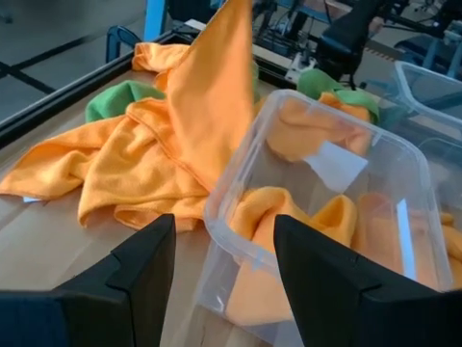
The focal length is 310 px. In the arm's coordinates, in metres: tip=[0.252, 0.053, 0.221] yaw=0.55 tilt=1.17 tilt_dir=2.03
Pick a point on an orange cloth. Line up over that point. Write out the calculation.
Orange cloth: pixel (145, 158)
Spot straight below the gripper: below the image
Error right in the image ≈ -0.046 m
Error up in the image ≈ 0.251 m
Image right, in the arm's axes = (cos(yaw), sin(yaw)) = (cos(0.55), sin(0.55)) = (0.853, 0.523)
Image up, in the arm's axes = (-sin(yaw), cos(yaw)) = (-0.523, 0.853)
Move = error right * image right + error up * image up = -0.046 * (0.853, 0.523) + 0.251 * (-0.523, 0.853) = (-0.171, 0.190) m
New position = tip + move = (0.252, 0.053) + (-0.171, 0.190) = (0.081, 0.243) m
Length of the move = sqrt((-0.171)^2 + 0.190^2) = 0.256 m
Lined up before moving (within 0.02 m)? 0.256 >= 0.02, so no
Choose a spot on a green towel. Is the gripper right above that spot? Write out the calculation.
Green towel: pixel (107, 105)
Spot straight below the gripper: below the image
Error right in the image ≈ -0.116 m
Error up in the image ≈ 0.348 m
Image right, in the arm's axes = (cos(yaw), sin(yaw)) = (cos(0.55), sin(0.55)) = (0.853, 0.523)
Image up, in the arm's axes = (-sin(yaw), cos(yaw)) = (-0.523, 0.853)
Move = error right * image right + error up * image up = -0.116 * (0.853, 0.523) + 0.348 * (-0.523, 0.853) = (-0.281, 0.236) m
New position = tip + move = (0.252, 0.053) + (-0.281, 0.236) = (-0.029, 0.289) m
Length of the move = sqrt((-0.281)^2 + 0.236^2) = 0.367 m
Lined up (within 0.02 m)? 0.367 >= 0.02, so no
